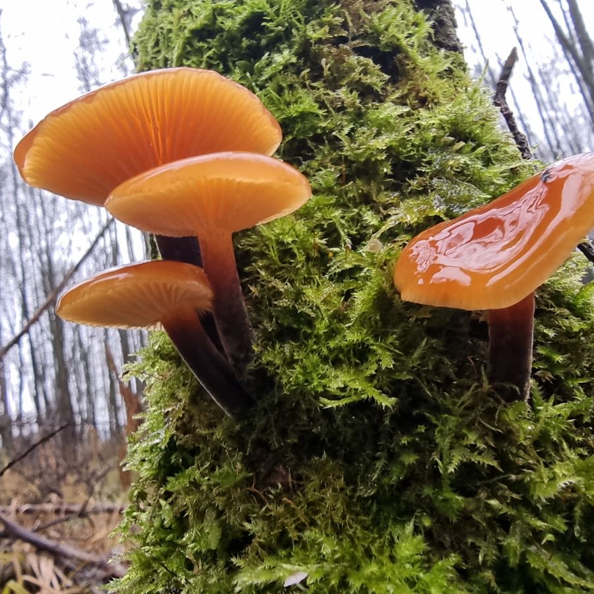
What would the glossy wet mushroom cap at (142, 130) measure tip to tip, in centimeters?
approximately 5.5 centimeters
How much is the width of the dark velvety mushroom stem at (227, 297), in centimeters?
approximately 0.6 centimeters
